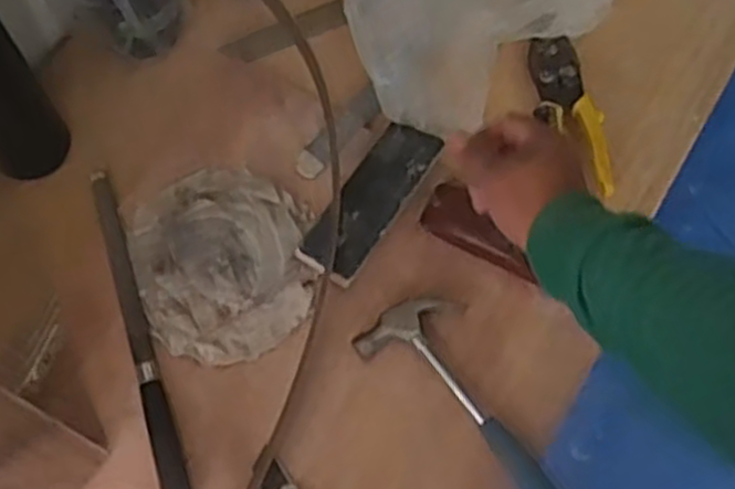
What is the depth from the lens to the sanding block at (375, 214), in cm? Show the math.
Edge pixels: (418, 131), (319, 272)
Real size parallel to the image plane: about 16.2 cm
Size in pixels = sqrt((418 - 319)^2 + (272 - 131)^2) = 172 px
Focal length: about 830 px
Depth = focal length * real size / size in pixels = 830 * 16.2 / 172 = 78.2 cm
